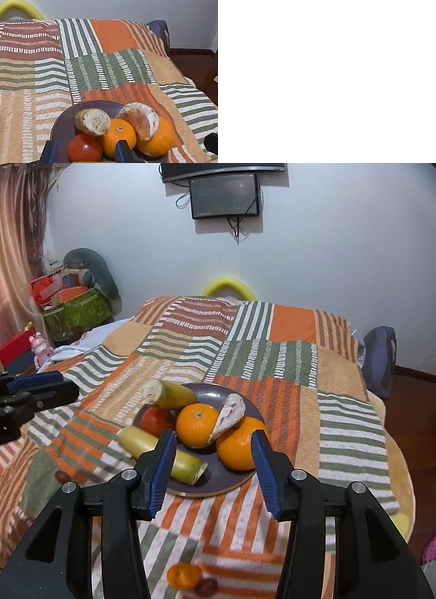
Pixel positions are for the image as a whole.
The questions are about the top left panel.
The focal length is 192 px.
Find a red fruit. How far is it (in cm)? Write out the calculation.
Location: (84, 148)
Edge pixels: (67, 148), (101, 147)
Size in pixels = sqrt((101 - 67)^2 + (148 - 147)^2) = 34 px
True size: about 4.7 cm
Distance = focal length * true size / size in pixels = 192 * 4.7 / 34 = 26.5 cm
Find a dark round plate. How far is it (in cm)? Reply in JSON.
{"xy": [63, 127], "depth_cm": 30.8}
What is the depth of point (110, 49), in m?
0.513
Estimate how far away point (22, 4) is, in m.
1.099
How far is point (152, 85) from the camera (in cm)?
45.0
